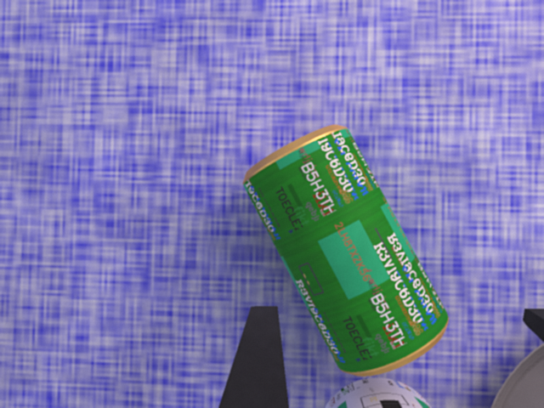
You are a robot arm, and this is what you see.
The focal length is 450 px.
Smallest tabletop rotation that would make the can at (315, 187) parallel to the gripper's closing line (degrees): 61
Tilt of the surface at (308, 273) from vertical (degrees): 47
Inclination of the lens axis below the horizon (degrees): 87
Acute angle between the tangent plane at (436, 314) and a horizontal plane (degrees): 49
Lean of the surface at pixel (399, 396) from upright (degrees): 2
